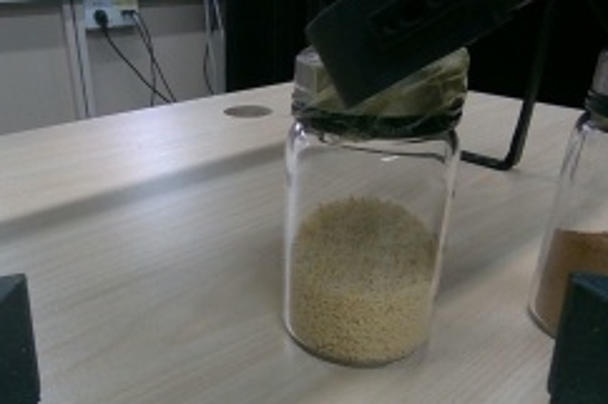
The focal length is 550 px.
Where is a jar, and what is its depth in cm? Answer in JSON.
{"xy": [373, 154], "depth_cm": 16.7}
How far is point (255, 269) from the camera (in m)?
0.269
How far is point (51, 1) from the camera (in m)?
1.498
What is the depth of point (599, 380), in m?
0.074
